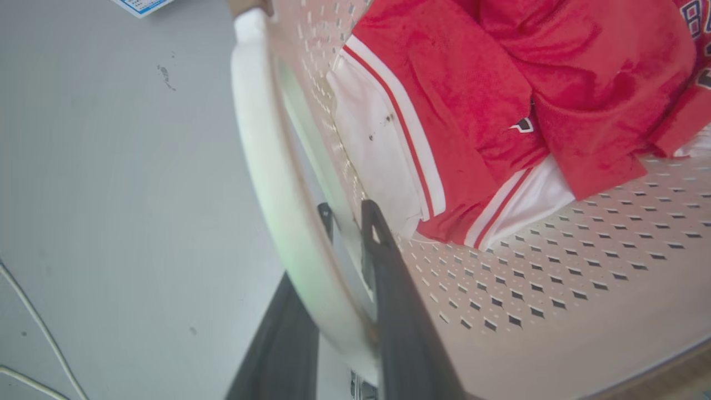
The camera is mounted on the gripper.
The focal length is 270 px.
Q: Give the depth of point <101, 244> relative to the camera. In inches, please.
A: 13.2
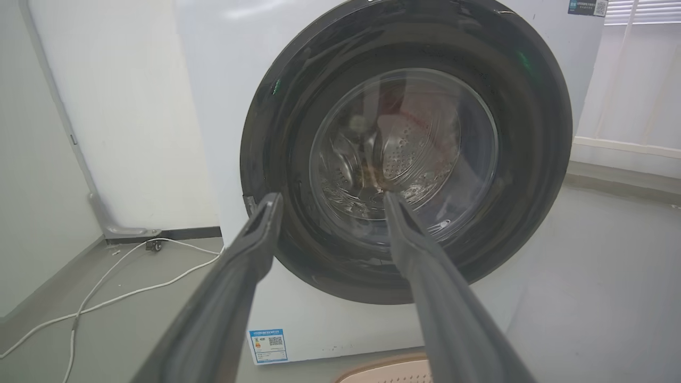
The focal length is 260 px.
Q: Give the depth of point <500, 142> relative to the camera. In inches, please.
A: 15.8
